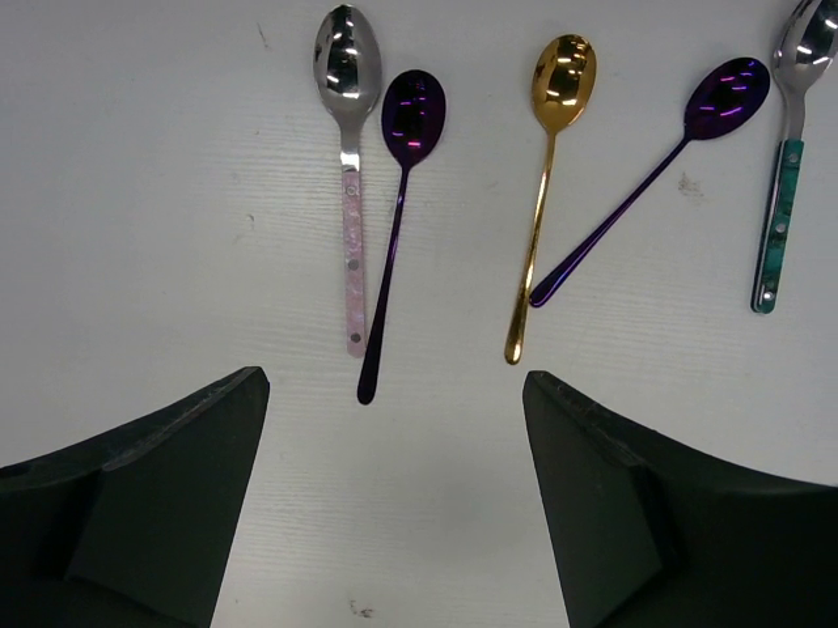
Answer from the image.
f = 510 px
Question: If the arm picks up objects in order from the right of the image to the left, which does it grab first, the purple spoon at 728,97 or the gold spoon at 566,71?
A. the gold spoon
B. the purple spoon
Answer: B. the purple spoon

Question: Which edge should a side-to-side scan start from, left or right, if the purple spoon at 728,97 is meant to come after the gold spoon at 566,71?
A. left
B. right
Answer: A. left

